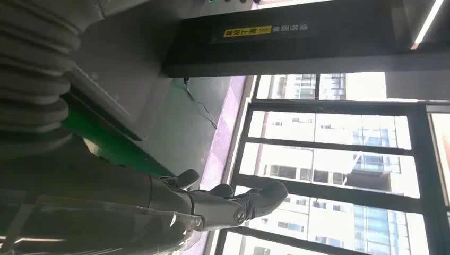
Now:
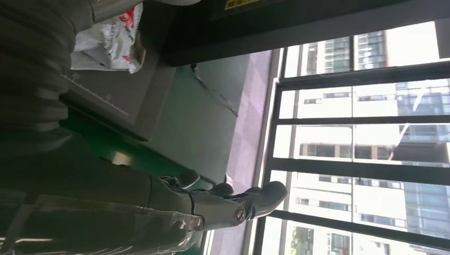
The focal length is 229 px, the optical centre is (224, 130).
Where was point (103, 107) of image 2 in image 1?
[109, 104]
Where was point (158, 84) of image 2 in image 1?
[155, 91]
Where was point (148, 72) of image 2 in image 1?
[150, 80]
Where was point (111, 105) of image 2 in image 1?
[115, 104]
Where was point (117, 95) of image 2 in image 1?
[122, 96]
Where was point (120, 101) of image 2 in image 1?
[123, 102]
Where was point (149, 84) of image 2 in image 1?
[148, 90]
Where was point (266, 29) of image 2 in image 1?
[257, 58]
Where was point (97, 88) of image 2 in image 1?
[107, 88]
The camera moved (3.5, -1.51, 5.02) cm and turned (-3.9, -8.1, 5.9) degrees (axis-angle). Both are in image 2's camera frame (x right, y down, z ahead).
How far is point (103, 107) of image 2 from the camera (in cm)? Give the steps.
Same point in image 1: (109, 104)
Lens distortion: small
Without the rotation = (109, 104) rotated by (3.9, 8.1, -5.9) degrees = (144, 100)
Parallax in x = 144 - 103 = 41 px
Pixels from centre = 144 - 224 = -80 px
Depth = (focal length · move right - pixels from centre · move ahead) / parallax = (229 · 3.5 - (-80) · 5.02) / 41 = (801.5 - (-401.6)) / 41 = 1203.1 / 41 = 29.3 cm
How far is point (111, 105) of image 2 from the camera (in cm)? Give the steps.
Same point in image 1: (115, 104)
Lens distortion: small
Without the rotation = (115, 104) rotated by (3.9, 8.1, -5.9) degrees = (149, 99)
Parallax in x = 149 - 111 = 38 px
Pixels from centre = 149 - 224 = -75 px
Depth = (focal length · move right - pixels from centre · move ahead) / parallax = (229 · 3.5 - (-75) · 5.02) / 38 = (801.5 - (-376.5)) / 38 = 1178 / 38 = 31.0 cm
